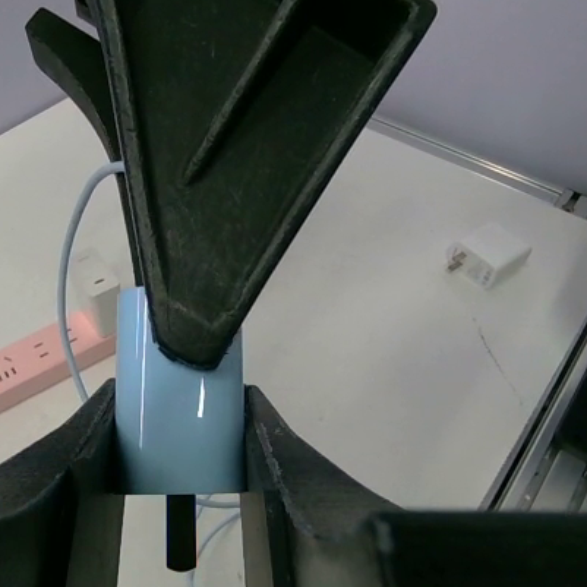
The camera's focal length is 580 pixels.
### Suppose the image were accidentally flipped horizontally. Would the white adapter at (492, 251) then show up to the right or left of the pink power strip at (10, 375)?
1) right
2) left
2

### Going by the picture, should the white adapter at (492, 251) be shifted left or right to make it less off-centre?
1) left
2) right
1

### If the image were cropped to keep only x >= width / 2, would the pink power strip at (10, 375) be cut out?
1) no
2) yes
2

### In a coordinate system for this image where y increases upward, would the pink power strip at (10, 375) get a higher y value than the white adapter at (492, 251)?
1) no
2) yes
1

